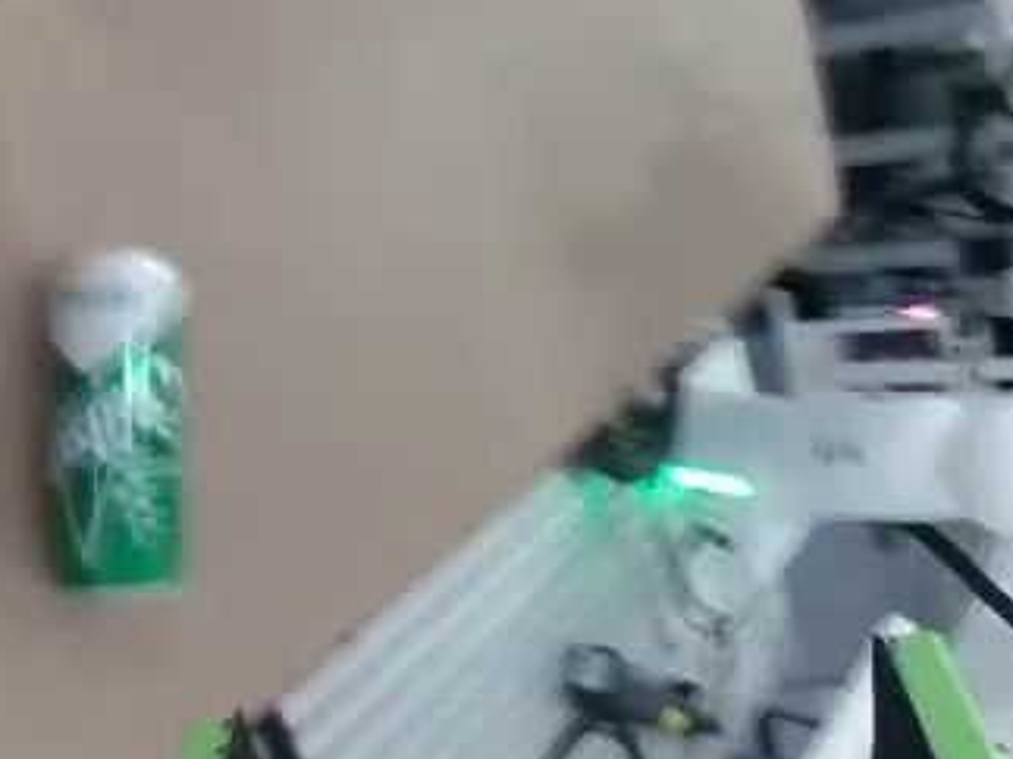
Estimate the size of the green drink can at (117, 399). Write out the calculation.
True size ≈ 13.1 cm
Edges: (117, 252), (117, 591)
Size in the image = 591 - 252 = 339 px
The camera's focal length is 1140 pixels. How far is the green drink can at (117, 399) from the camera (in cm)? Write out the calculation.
Distance from the camera = focal length × true size / size in the image = 1140 × 13.1 / 339 = 44.1 cm
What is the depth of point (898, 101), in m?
2.842
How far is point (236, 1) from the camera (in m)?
0.516
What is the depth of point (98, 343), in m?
0.410
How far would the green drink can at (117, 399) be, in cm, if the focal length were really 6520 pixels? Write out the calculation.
Distance from the camera = focal length × true size / size in the image = 6520 × 13.1 / 339 = 252.0 cm
